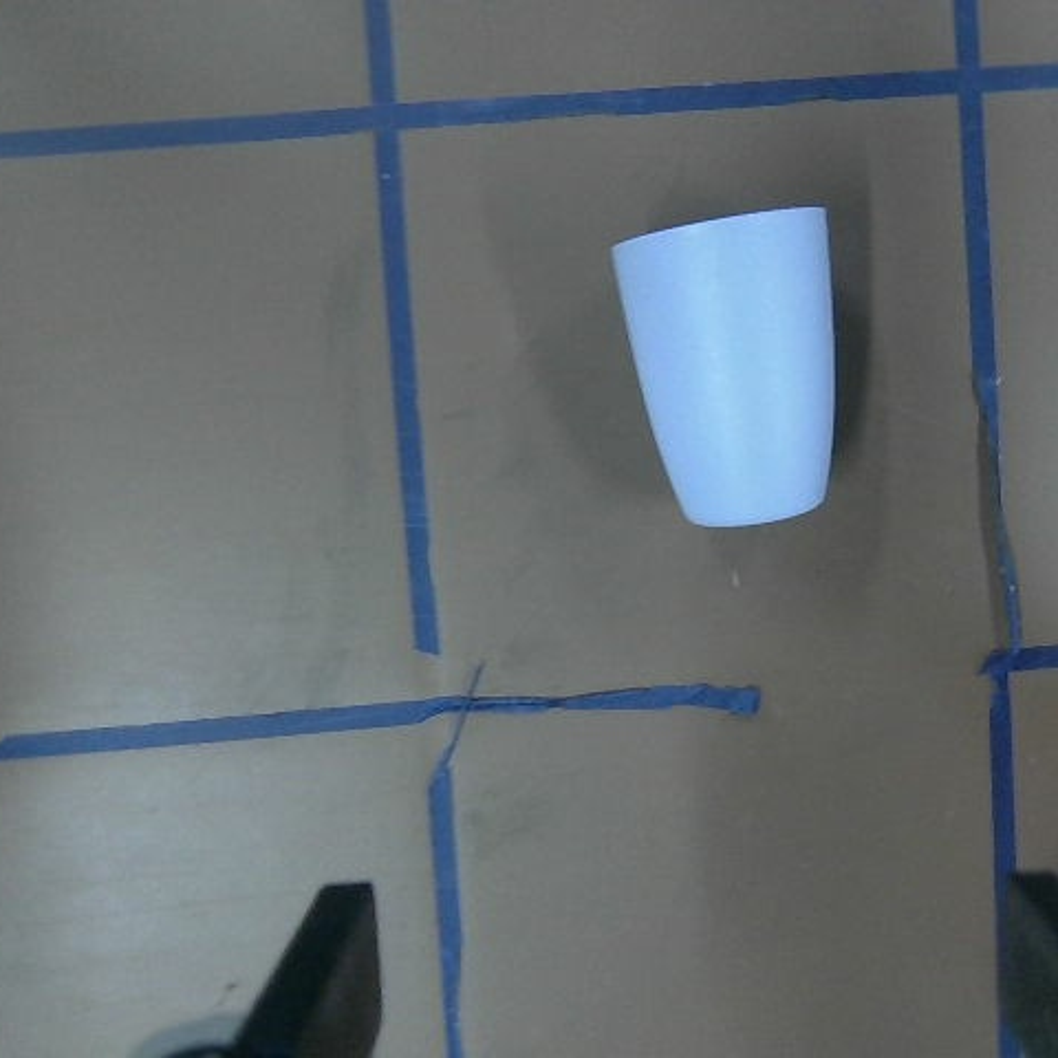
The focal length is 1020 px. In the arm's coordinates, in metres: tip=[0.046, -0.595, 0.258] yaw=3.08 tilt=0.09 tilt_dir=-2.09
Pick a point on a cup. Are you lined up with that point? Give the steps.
Cup: pixel (726, 298)
Going straight down, the gripper lands at: (614, 658)
Gap right in the picture ≈ 0.037 m
Gap up in the picture ≈ 0.134 m
Picture right, in the arm's axes = (cos(yaw), sin(yaw)) = (cos(3.08), sin(3.08)) = (-0.998, 0.062)
Picture up, in the arm's axes = (-sin(yaw), cos(yaw)) = (-0.062, -0.998)
Move = gap right × picture right + gap up × picture up = 0.037 × (-0.998, 0.062) + 0.134 × (-0.062, -0.998) = (-0.045, -0.131) m
Target = tip + move = (0.046, -0.595) + (-0.045, -0.131) = (0.001, -0.726) m
Distance to move = √((-0.045)² + (-0.131)²) = 0.139 m
Lined up (within 0.02 m)? 0.139 ≥ 0.02, so no
